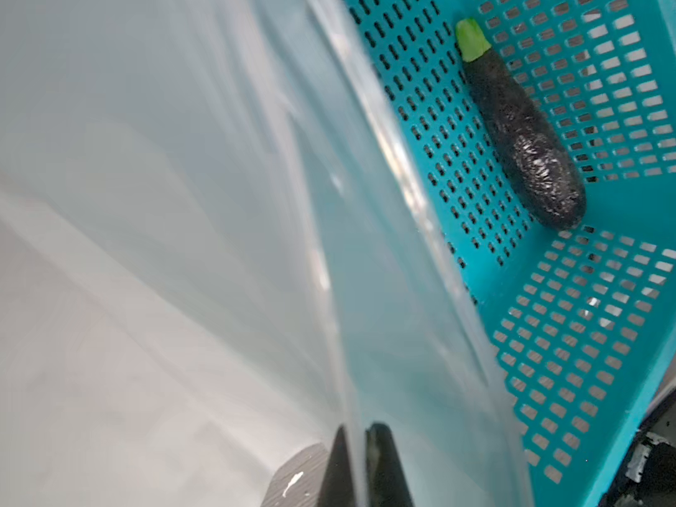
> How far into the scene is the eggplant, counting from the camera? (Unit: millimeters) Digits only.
276
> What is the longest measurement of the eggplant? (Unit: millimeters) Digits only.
155
